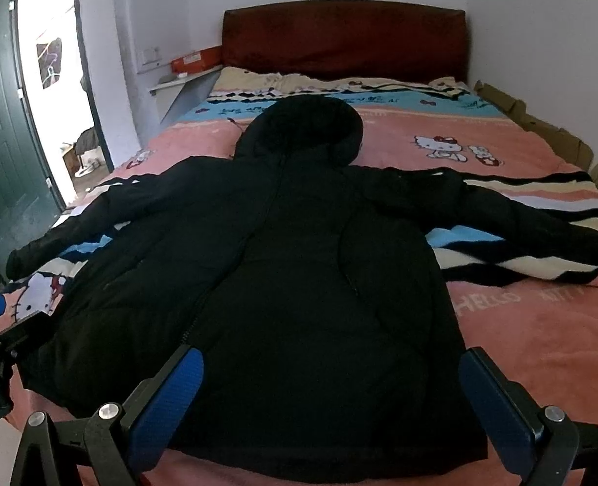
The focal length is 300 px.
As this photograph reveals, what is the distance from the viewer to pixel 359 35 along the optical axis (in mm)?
1385

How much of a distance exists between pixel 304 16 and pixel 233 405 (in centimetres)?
183.9

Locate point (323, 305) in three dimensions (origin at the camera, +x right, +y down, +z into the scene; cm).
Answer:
(2.3, 5.8, 27.5)

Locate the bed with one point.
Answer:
(569, 327)

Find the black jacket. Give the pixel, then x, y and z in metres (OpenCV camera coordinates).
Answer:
(286, 269), at (-0.014, 0.029, 0.330)

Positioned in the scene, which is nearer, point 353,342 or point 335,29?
point 353,342

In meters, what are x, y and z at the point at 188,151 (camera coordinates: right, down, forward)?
(-0.343, -0.281, 0.853)

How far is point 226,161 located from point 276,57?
1.267 meters

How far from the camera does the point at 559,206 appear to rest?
470 millimetres

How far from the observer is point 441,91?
1.265m

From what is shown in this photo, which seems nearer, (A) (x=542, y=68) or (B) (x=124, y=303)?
(B) (x=124, y=303)

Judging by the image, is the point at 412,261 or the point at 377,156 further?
the point at 377,156

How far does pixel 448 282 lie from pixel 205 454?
1.030ft

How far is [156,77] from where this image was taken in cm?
138.5

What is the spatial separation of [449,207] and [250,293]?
317 mm

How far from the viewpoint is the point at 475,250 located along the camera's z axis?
0.362 metres

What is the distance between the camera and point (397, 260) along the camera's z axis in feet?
1.108

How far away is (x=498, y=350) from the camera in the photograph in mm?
237

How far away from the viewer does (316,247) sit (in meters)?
0.375
